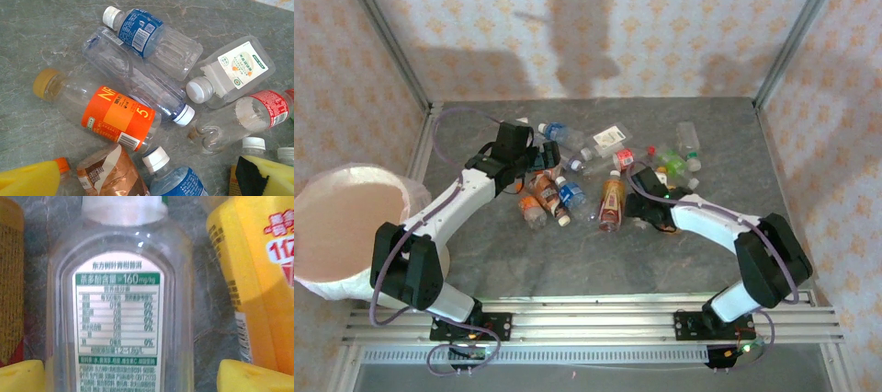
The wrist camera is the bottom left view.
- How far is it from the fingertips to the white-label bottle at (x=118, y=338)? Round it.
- About 2 cm.
